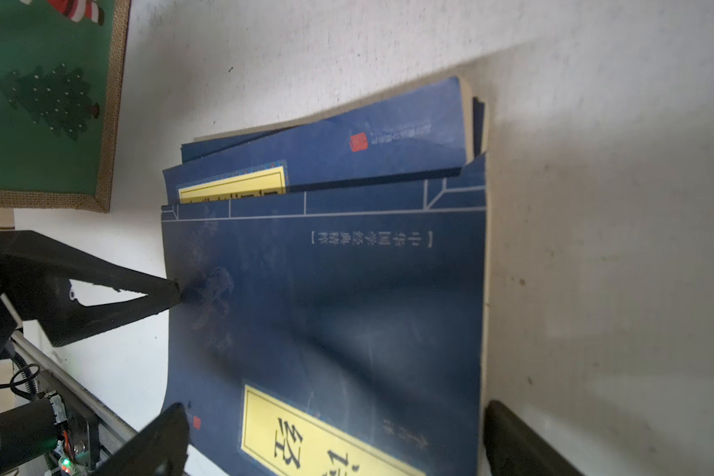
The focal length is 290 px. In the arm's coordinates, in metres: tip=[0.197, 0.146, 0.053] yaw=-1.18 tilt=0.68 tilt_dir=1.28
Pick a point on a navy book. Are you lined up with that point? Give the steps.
Navy book: at (326, 324)
Where the gripper would land if lowered vertically: (364, 388)
Offset right in the image ~ -0.018 m
Offset up in the image ~ 0.022 m
Image right, in the arm's axes = (cos(yaw), sin(yaw)) = (cos(-1.18), sin(-1.18)) = (0.381, -0.925)
Image up, in the arm's axes = (-sin(yaw), cos(yaw)) = (0.925, 0.381)
Move = offset right * image right + offset up * image up = -0.018 * (0.381, -0.925) + 0.022 * (0.925, 0.381) = (0.013, 0.025) m
Target = tip + move = (0.197, 0.146) + (0.013, 0.025) = (0.210, 0.171) m
Distance to move = sqrt(0.013**2 + 0.025**2) = 0.028 m
Lined up (within 0.02 m)? 0.028 >= 0.02, so no
